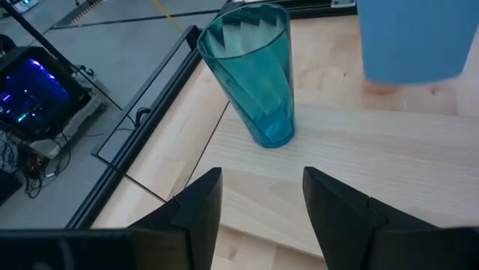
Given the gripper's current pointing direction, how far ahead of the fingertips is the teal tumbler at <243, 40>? 19.1 centimetres
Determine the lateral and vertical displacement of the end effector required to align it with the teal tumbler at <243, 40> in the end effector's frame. Left: 0.8 centimetres, then up: 6.4 centimetres
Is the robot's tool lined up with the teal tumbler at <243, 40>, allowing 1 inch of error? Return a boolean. False
